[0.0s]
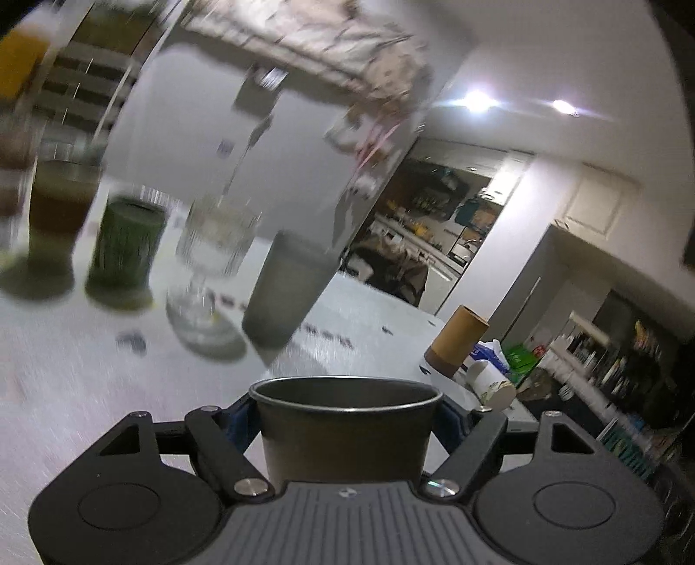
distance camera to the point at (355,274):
1.4 metres
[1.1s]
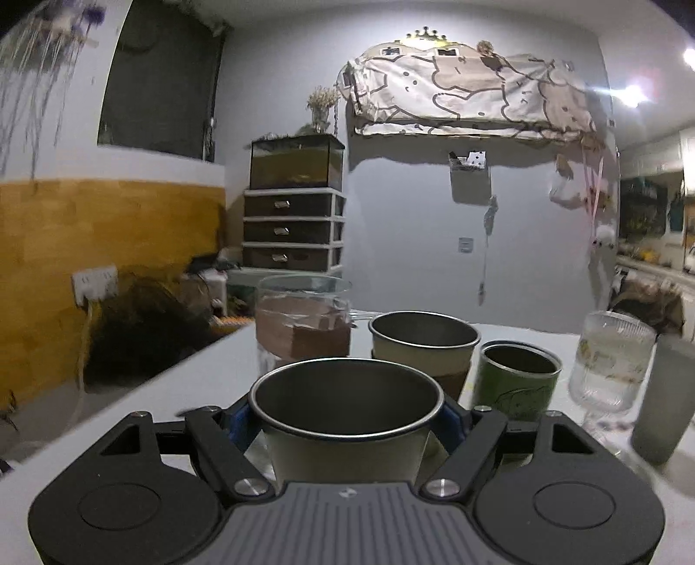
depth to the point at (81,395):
0.6 metres
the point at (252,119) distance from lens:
1.2 metres
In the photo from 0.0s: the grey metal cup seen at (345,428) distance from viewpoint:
0.1 metres
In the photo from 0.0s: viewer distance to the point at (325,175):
1.2 metres
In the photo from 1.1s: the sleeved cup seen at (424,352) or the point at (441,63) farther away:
The point at (441,63)
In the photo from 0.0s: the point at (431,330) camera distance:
0.8 metres
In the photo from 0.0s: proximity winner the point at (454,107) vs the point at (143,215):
The point at (143,215)
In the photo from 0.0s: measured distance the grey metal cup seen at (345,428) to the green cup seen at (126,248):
0.3 metres
